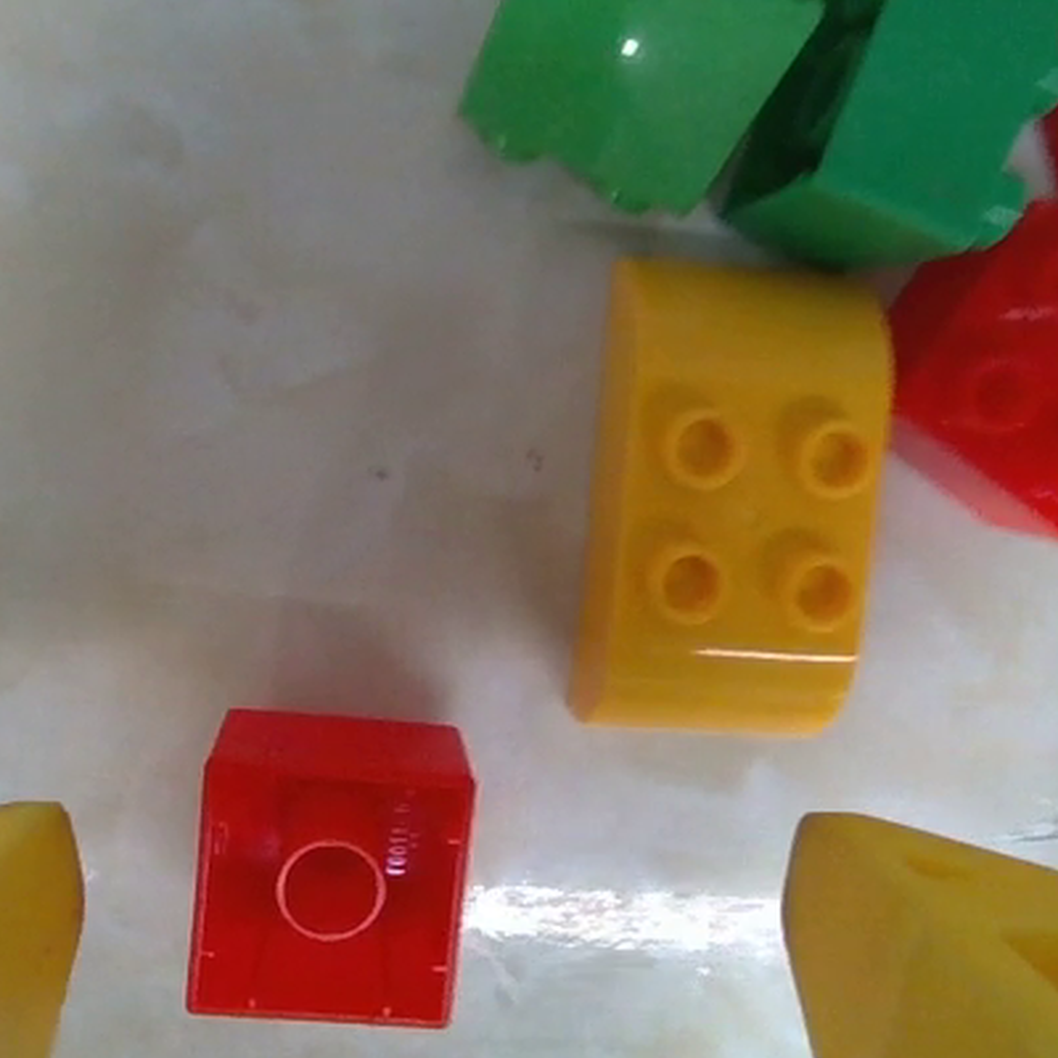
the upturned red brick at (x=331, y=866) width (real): 1.2 inches
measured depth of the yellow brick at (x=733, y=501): 4.9 inches
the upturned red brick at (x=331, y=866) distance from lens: 4.8 inches
